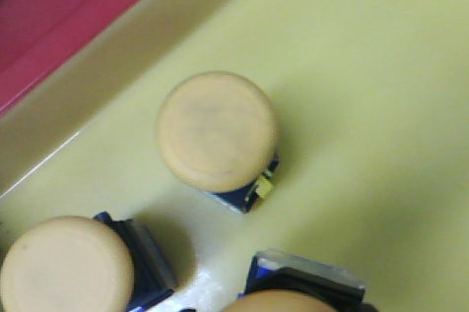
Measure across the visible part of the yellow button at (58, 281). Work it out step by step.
Physical size ≈ 3.8 cm
Edges: (0, 281), (133, 281)
Apparent size = 133 - 0 = 133 px
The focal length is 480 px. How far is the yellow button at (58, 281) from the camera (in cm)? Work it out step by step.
Distance = focal length × physical size / apparent size = 480 × 3.8 / 133 = 13.7 cm
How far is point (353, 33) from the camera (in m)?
0.235
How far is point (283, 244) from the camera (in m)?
0.223
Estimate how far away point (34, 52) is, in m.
0.199
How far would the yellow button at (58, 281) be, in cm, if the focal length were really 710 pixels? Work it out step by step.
Distance = focal length × physical size / apparent size = 710 × 3.8 / 133 = 20.3 cm
